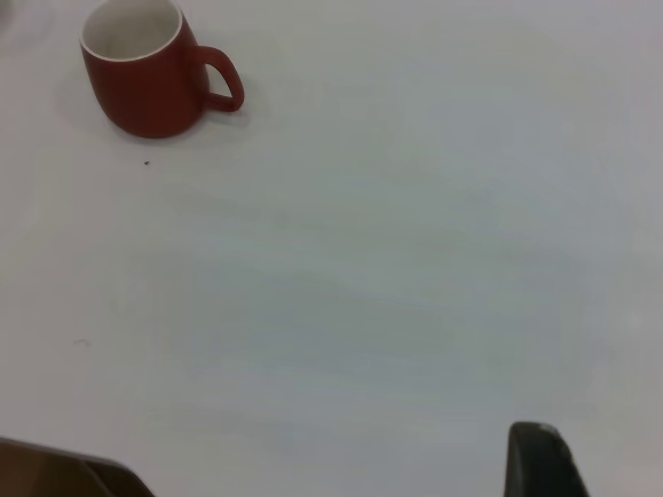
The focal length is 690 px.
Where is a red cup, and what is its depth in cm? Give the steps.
Pixel: (143, 69)
Endpoints: (93, 87), (198, 44)
Size in pixels = sqrt((198 - 93)**2 + (87 - 44)**2) = 113 px
True size ~ 9.0 cm
Depth = focal length * true size / size in pixels = 690 * 9.0 / 113 = 55.0 cm
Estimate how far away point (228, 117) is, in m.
0.61
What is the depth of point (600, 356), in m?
0.49
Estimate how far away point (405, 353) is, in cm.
49.5
